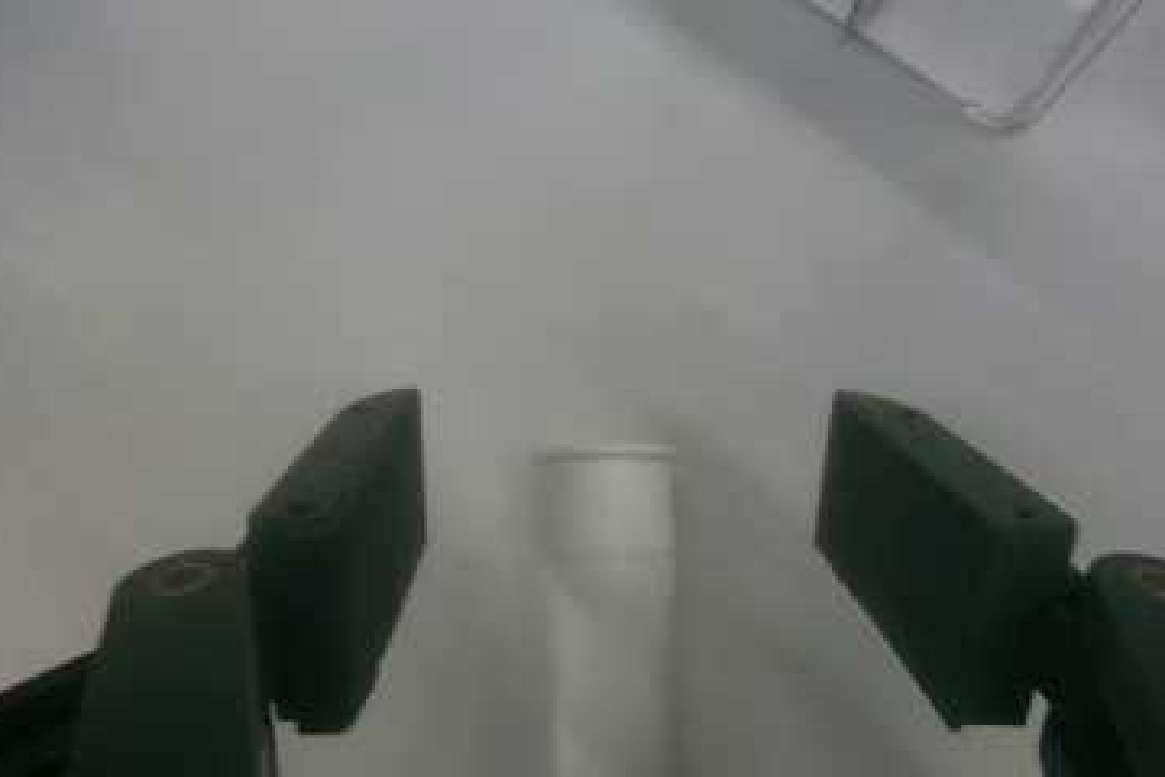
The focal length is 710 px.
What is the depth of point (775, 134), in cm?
15.6
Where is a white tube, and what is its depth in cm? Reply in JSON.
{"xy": [610, 619], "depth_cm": 11.4}
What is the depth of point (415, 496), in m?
0.097
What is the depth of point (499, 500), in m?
0.144
